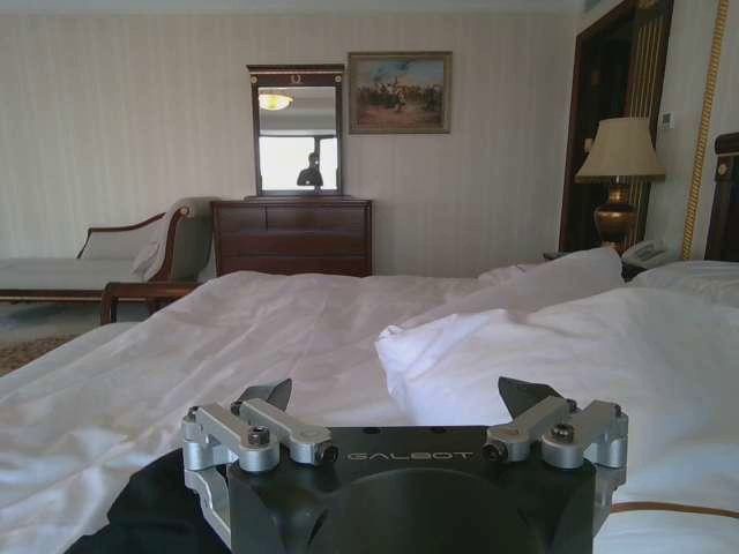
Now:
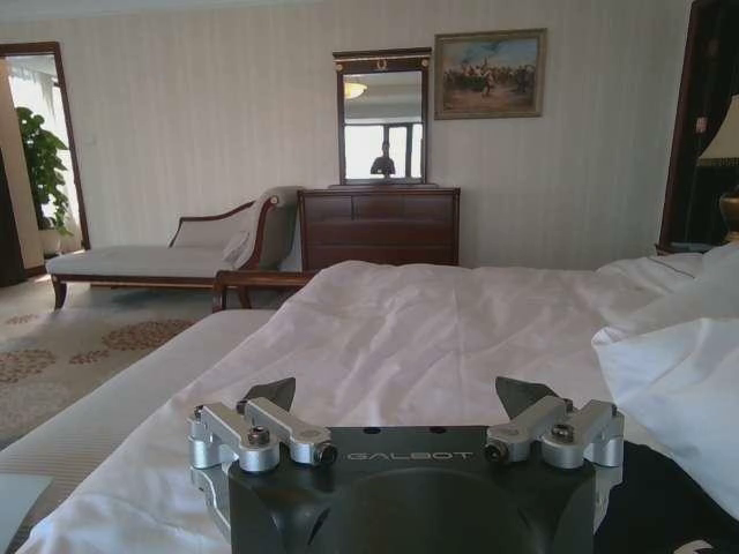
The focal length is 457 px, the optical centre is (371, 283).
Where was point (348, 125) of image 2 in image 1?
[263, 136]
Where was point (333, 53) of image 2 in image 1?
[247, 66]
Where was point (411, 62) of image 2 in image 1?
[325, 78]
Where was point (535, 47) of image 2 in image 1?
[442, 69]
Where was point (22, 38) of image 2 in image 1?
out of view
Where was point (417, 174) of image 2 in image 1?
[333, 186]
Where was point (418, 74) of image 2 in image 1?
[332, 89]
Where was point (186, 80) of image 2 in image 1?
[94, 86]
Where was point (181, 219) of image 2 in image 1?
[90, 230]
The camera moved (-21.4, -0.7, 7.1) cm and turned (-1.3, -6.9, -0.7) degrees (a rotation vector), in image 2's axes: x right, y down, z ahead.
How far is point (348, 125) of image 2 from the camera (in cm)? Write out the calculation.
Same point in image 1: (263, 136)
Lens distortion: small
Corrected for the turn = (263, 136) rotated by (1.3, 6.9, 0.7) degrees = (321, 127)
Parallax in x = 321 − 348 = -27 px
Pixels from centre = 321 − 371 = -50 px
Depth = (focal length × move right − pixels from centre × move ahead) / parallax = (457 × (-21.4) − (-50) × 7.1) / (-27) = (-9779.8 − (-355)) / (-27) = -9424.8 / (-27) = 349.1 cm
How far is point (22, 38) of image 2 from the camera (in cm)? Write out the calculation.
Same point in image 1: out of view, so can't triangulate
Depth ≈ 367.6 cm
